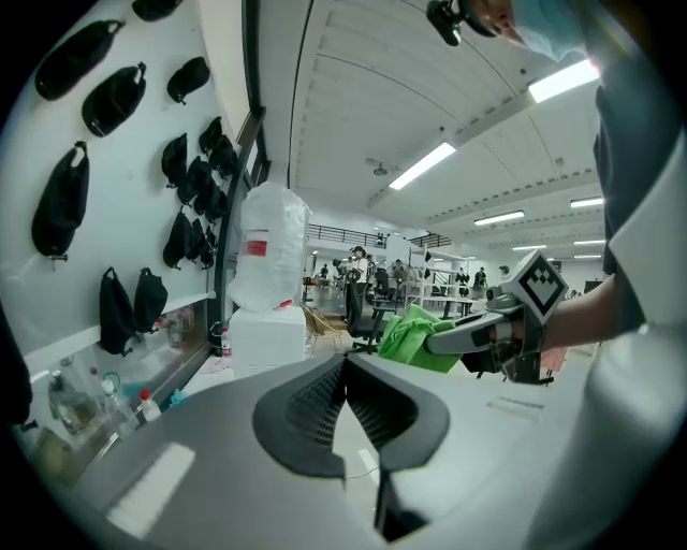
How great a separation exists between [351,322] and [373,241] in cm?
324.7

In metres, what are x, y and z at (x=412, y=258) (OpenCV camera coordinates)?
(1.794, -0.399, 3.929)

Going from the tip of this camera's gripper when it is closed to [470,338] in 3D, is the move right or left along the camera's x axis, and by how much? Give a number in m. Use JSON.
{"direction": "right", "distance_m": 0.144}

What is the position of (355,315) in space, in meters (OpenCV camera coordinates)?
(0.157, 0.482, 1.848)

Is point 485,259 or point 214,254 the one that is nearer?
point 214,254

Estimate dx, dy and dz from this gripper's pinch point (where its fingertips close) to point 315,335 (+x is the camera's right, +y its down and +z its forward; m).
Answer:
(-0.264, 0.526, 1.344)

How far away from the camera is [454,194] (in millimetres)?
2756

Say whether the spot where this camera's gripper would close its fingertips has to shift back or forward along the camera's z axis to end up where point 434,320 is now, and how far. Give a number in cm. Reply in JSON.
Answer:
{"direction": "forward", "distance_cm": 9.4}

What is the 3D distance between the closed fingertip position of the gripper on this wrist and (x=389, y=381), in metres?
0.04

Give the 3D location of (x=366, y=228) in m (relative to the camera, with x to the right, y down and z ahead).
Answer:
(0.718, -1.357, 4.673)

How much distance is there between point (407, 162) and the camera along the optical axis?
7.131 ft

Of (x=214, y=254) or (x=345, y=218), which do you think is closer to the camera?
(x=214, y=254)

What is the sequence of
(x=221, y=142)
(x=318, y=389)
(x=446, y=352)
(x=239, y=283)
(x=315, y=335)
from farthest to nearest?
(x=315, y=335) → (x=221, y=142) → (x=239, y=283) → (x=446, y=352) → (x=318, y=389)

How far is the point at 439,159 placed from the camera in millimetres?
1540

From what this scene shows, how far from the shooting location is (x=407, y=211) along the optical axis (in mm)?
3940

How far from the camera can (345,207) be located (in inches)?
153.24

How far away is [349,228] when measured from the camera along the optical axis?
4.57 meters

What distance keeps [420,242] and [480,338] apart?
5253 mm

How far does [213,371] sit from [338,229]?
4240 mm

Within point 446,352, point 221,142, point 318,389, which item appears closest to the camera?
point 318,389

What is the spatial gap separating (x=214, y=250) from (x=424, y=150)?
2657 mm

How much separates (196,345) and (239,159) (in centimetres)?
147.4

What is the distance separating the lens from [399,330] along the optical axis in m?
0.19

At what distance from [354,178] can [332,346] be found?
300.6 centimetres

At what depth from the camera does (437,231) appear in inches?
173.04

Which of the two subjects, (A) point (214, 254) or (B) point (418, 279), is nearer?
(A) point (214, 254)

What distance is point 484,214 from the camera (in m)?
2.93
